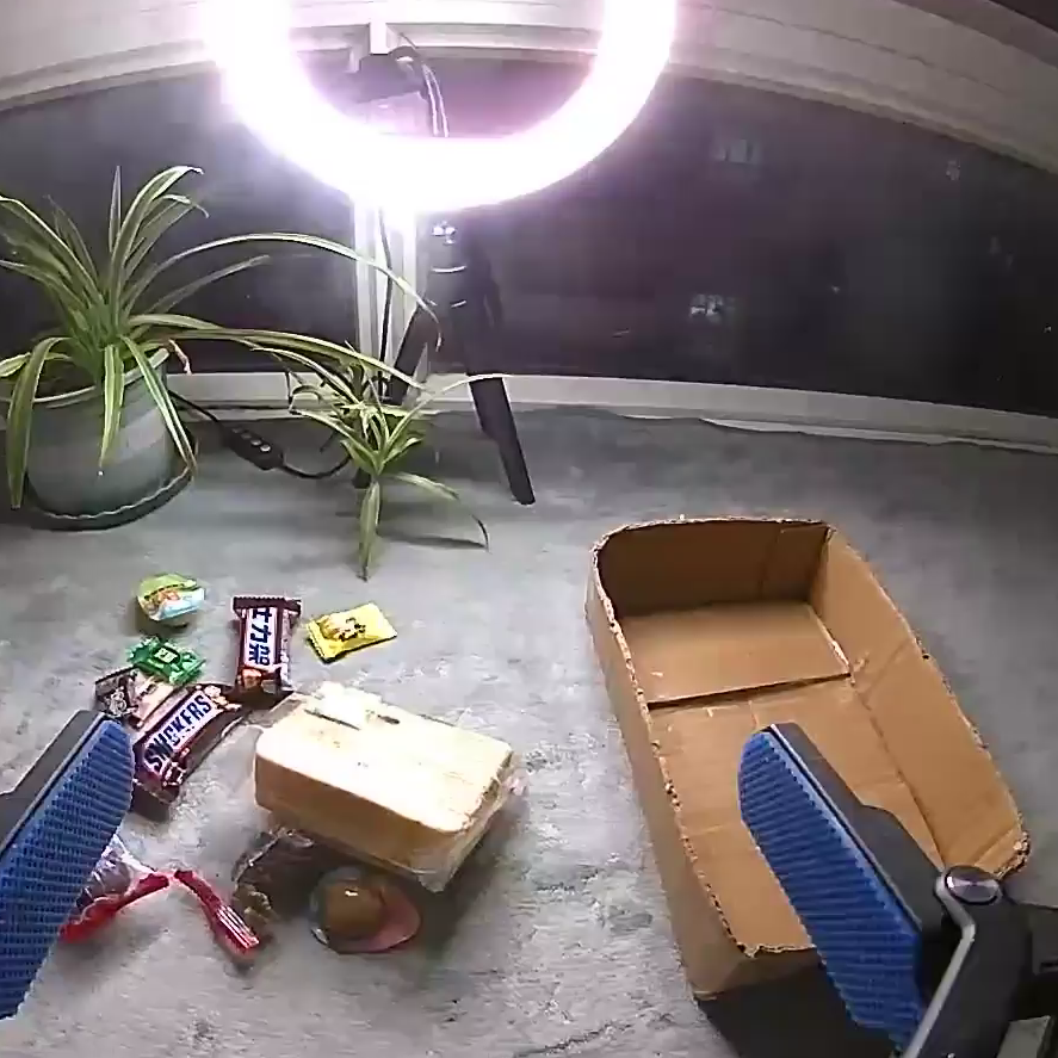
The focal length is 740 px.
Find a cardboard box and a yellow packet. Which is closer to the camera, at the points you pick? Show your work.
Cardboard box: at (797, 704), depth ≈ 37.8 cm
Yellow packet: at (352, 632), depth ≈ 43.0 cm
Compare the depths: 37.8 < 43.0
Answer: cardboard box
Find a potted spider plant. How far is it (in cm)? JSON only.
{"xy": [99, 406], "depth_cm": 47.2}
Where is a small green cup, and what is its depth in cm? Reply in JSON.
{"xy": [171, 599], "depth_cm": 43.5}
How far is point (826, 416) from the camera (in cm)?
65.0
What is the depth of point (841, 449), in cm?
61.7
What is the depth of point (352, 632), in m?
0.430
